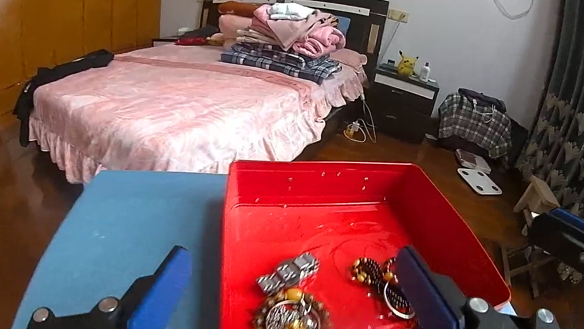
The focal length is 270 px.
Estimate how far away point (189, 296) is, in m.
0.22
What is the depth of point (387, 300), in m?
0.23
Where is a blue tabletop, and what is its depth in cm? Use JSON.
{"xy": [137, 223], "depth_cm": 28.8}
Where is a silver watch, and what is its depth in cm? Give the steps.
Location: (290, 272)
Opposite edges: (280, 262), (296, 285)
Span in the image = √((296 − 280)² + (285 − 262)²) = 28 px
Actual span ≈ 2.6 cm
Depth = focal length × actual span / span in the image = 270 × 2.6 / 28 = 25.1 cm
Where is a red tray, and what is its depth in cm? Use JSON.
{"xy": [381, 174], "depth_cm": 34.7}
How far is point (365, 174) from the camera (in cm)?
34.4
